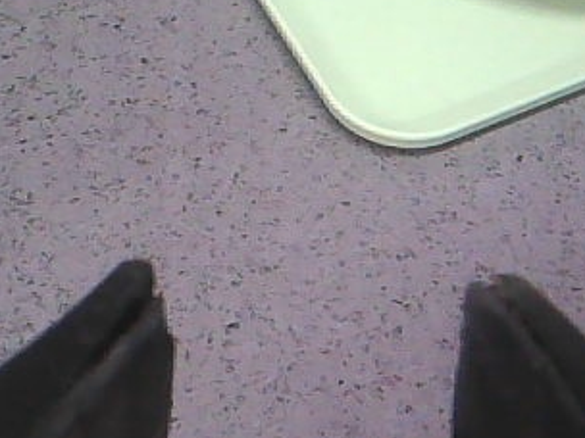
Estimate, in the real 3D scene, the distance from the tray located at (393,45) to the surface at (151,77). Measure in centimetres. ~9.8 cm
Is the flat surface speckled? Yes, it is covered in small dark specks.
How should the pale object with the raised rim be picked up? Grip it by its rim and keep it level so nothing on it slides off.
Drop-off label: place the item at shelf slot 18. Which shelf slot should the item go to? Slot 18
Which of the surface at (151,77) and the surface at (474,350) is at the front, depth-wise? The surface at (474,350)
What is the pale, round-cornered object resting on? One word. Surface
